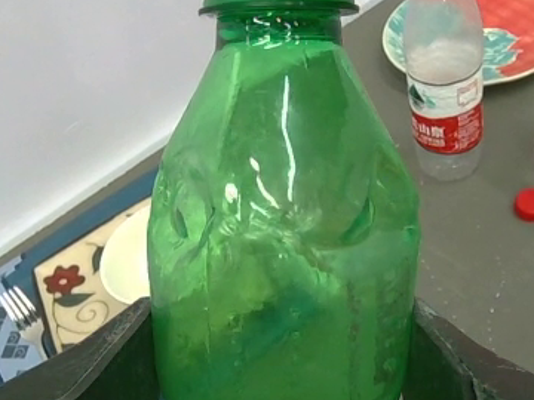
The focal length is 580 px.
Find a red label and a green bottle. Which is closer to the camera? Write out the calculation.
Red label: at (442, 135), depth ≈ 52.1 cm
Green bottle: at (285, 224), depth ≈ 10.5 cm
Compare the depths: 10.5 < 52.1
Closer: green bottle
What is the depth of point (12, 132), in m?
0.653
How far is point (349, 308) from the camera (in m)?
0.110
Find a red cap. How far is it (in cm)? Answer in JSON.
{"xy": [531, 205], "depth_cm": 52.1}
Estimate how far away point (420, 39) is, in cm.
46.7
